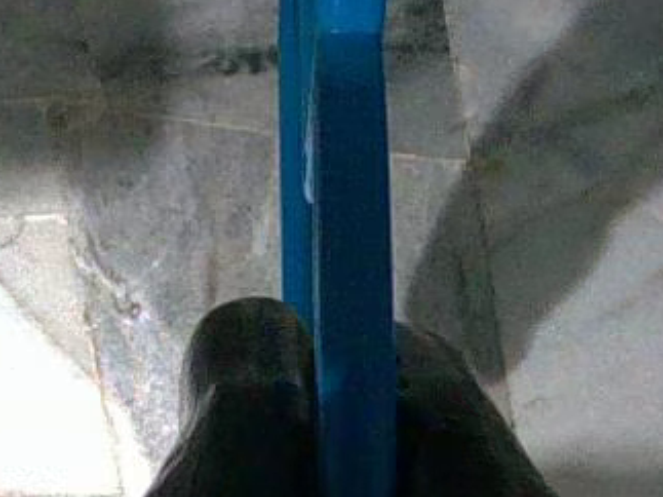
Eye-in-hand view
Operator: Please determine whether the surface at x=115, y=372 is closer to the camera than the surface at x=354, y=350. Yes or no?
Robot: no
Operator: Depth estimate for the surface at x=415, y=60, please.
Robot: 0.606 m
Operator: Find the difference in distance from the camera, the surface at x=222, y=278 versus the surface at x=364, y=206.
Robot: 0.534 m
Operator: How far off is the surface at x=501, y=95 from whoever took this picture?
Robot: 0.609 m
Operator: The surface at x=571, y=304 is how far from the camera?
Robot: 0.621 m
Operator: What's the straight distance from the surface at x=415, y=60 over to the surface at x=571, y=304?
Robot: 0.210 m
